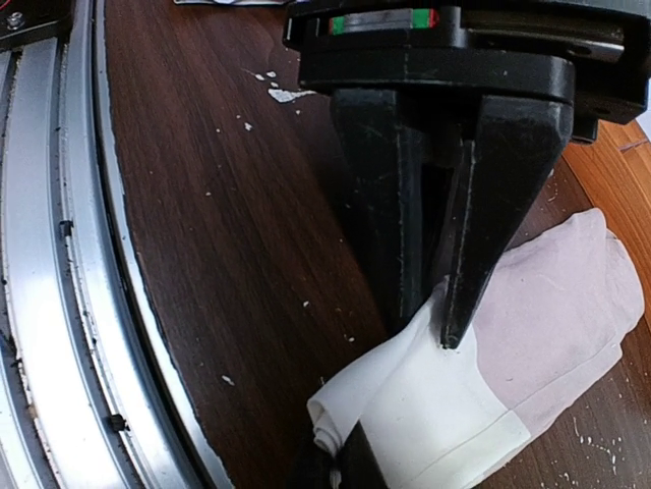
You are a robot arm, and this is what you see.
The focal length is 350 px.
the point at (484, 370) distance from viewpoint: 0.128 metres
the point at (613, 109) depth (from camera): 0.061 metres
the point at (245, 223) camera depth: 0.126 metres
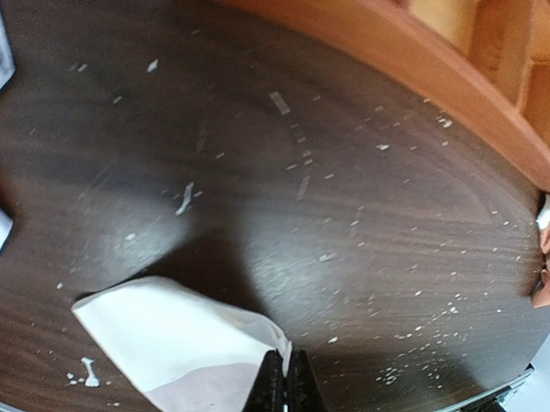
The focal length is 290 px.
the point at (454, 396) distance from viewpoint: 0.309 metres
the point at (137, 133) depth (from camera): 0.116 metres
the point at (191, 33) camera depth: 0.107 metres
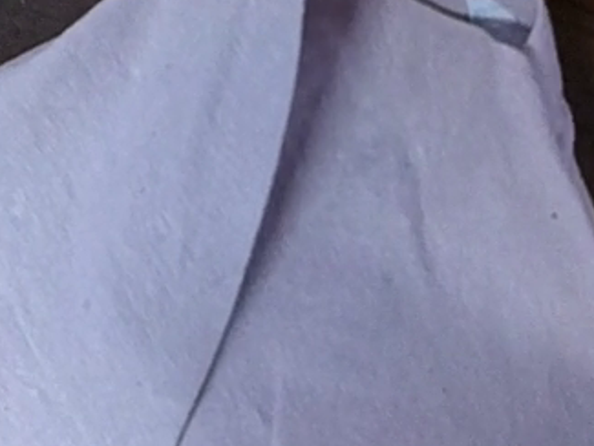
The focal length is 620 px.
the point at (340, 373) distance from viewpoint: 0.094 metres
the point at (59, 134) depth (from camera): 0.099 metres
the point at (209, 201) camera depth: 0.095 metres
